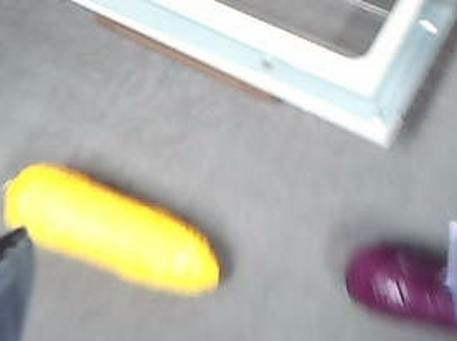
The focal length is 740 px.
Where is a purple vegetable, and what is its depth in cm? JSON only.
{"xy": [393, 279], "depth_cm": 39.8}
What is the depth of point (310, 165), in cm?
46.8
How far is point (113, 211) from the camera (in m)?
0.420
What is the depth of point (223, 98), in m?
0.491
